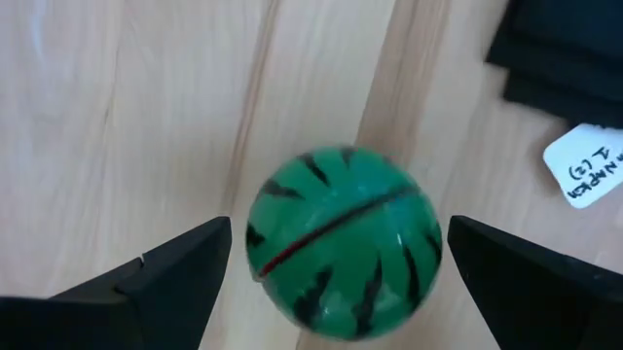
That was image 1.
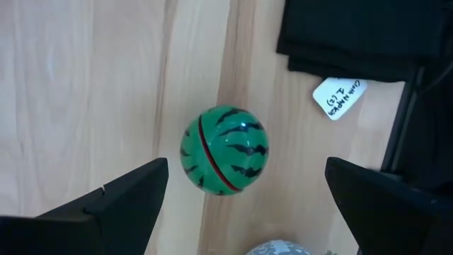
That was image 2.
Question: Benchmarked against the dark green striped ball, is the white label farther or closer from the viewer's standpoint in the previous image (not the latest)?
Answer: farther

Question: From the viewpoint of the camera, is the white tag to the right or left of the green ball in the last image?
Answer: right

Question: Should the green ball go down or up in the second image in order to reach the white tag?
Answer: up

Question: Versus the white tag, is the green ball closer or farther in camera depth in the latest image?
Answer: closer

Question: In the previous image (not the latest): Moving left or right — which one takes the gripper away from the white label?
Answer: left

